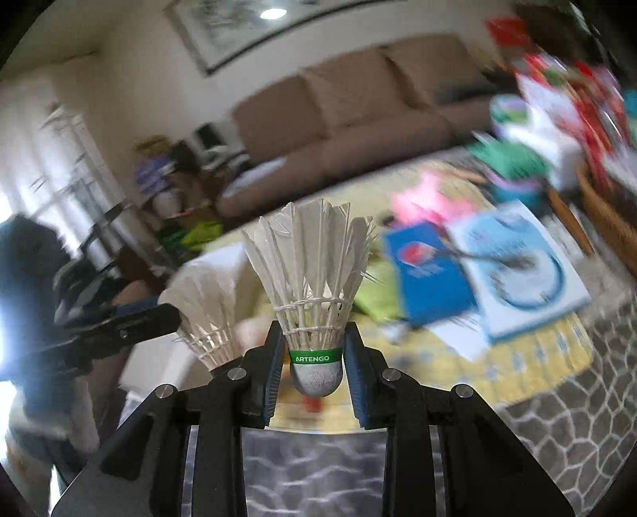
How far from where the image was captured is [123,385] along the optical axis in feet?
0.92

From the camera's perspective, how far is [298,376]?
0.335 feet

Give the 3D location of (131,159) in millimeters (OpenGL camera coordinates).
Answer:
(-1568, 904, -1559)

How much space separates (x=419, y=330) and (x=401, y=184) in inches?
14.35

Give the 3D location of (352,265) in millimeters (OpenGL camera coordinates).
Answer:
(17, -1, -100)

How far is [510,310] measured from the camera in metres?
0.17

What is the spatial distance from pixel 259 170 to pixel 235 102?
0.76 metres

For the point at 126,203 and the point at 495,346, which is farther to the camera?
the point at 126,203

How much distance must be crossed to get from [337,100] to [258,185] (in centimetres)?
72.0

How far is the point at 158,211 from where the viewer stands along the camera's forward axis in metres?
1.69

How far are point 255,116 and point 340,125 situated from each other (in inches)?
24.53

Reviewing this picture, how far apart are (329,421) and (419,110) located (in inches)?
55.32

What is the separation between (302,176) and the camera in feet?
3.54

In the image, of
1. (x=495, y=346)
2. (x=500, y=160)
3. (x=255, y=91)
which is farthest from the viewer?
(x=255, y=91)

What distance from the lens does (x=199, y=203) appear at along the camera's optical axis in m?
1.45

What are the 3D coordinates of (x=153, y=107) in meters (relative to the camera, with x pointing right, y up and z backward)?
(-1.384, 1.354, -1.468)

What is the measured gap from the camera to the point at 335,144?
1133mm

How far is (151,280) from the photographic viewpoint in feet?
3.11

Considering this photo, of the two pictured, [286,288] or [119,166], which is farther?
[119,166]

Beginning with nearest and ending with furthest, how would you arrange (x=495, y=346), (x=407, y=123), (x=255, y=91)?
(x=495, y=346) → (x=407, y=123) → (x=255, y=91)

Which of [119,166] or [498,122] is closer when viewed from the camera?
[498,122]

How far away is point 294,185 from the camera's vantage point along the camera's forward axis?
3.595 feet

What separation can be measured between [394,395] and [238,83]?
2019 mm
